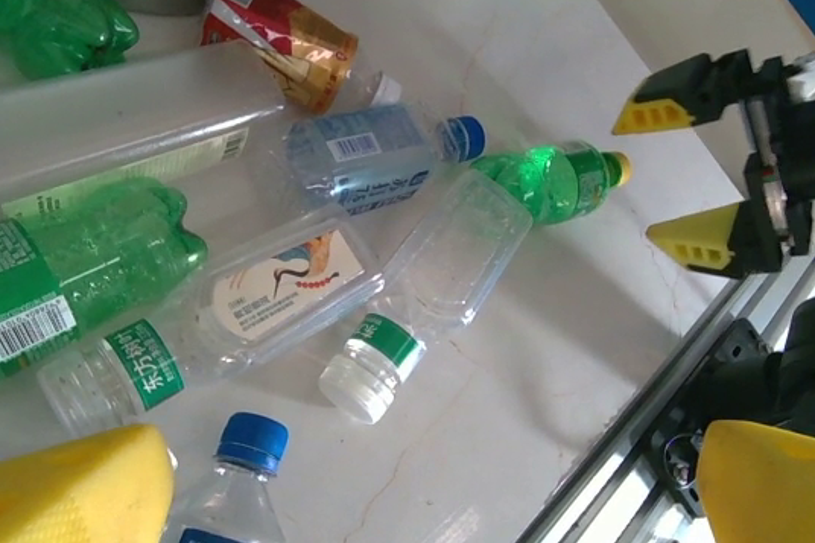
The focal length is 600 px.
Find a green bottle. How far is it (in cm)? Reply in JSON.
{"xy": [22, 286], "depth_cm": 23.8}
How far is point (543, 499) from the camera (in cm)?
38.1
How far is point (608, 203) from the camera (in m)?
0.535
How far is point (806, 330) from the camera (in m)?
0.404
